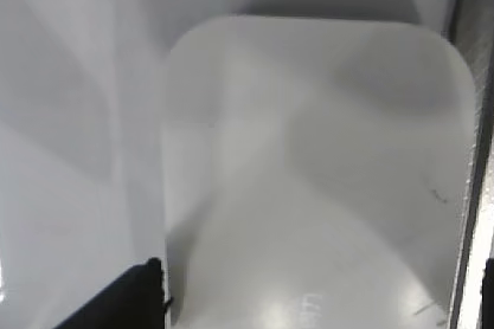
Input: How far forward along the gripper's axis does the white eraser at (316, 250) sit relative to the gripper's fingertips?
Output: 0.6 centimeters
